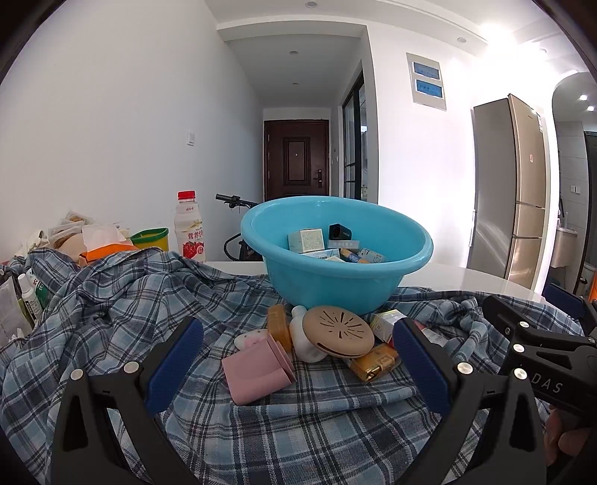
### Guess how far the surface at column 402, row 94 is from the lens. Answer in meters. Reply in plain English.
Depth: 1.31 metres.

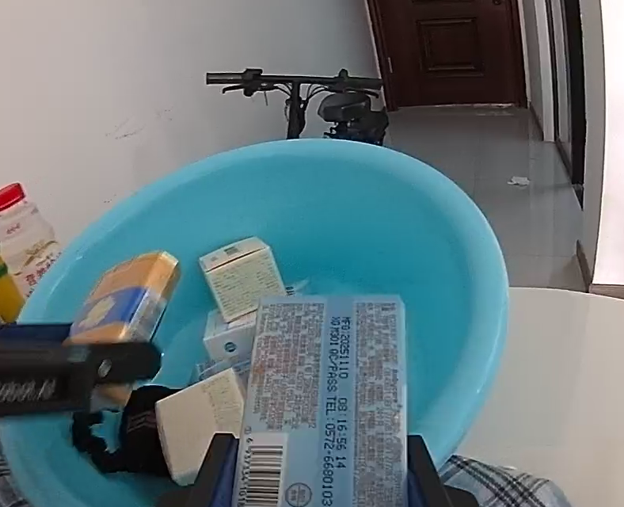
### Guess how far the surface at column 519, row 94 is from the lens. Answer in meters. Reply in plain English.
Depth: 3.69 metres.

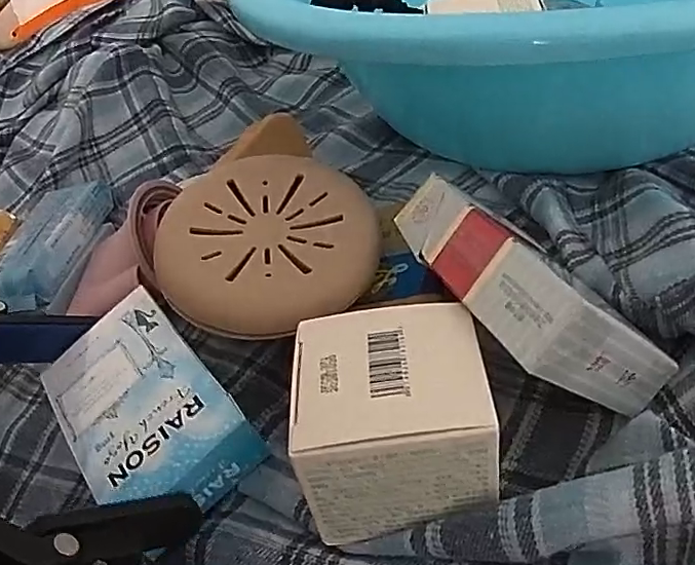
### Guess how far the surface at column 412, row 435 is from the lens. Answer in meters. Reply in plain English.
Depth: 0.14 metres.

